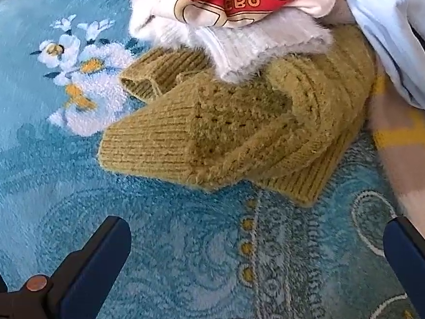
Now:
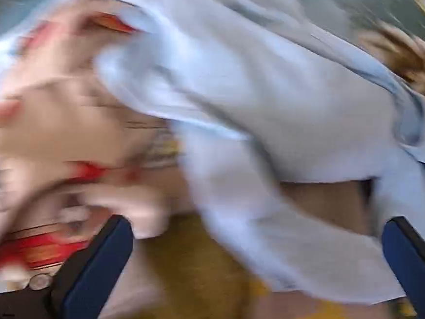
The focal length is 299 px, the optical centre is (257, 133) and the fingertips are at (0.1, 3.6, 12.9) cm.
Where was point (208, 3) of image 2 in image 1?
out of view
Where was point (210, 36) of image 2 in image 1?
out of view
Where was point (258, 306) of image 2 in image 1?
[376, 107]
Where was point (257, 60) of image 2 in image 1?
out of view
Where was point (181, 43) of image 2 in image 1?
out of view
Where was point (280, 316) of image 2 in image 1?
[390, 120]
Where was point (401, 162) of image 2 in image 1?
out of view
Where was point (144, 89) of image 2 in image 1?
out of view
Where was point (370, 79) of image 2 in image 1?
out of view
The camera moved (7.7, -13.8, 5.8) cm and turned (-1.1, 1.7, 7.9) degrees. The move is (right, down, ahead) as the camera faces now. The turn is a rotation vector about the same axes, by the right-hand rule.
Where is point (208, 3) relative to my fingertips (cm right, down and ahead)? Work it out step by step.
In image 1: out of view, so can't triangulate
Depth by eye ≈ 16.8 cm
Right of the camera ≈ -3.0 cm
Down from the camera ≈ -7.9 cm
From the fingertips = (right, down, depth) - fingertips = (-3.0, -7.9, 16.8) - (0.1, 3.6, 12.9) = (-3.1, -11.5, 3.9) cm
If I closed now, would that point be between the fingertips? no
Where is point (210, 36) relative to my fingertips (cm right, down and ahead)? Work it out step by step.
In image 1: out of view, so can't triangulate
Depth by eye ≈ 15.6 cm
Right of the camera ≈ -2.6 cm
Down from the camera ≈ -5.3 cm
From the fingertips = (right, down, depth) - fingertips = (-2.6, -5.3, 15.6) - (0.1, 3.6, 12.9) = (-2.7, -8.9, 2.7) cm
If I closed now, would that point be between the fingertips? no
